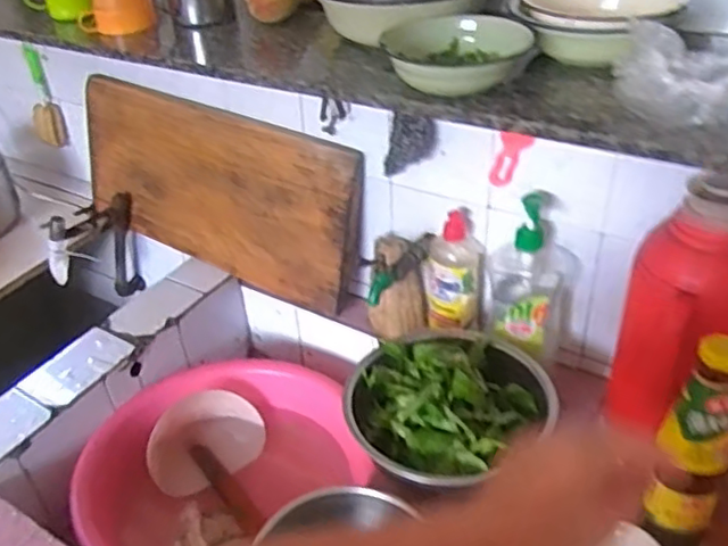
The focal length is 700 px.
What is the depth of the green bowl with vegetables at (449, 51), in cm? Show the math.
Edge pixels: (390, 65), (536, 41)
Real size ~ 14.9 cm
Apparent size = sqrt((536 - 390)**2 + (65 - 41)**2) = 148 px
Distance = focal length * real size / apparent size = 700 * 14.9 / 148 = 70.5 cm
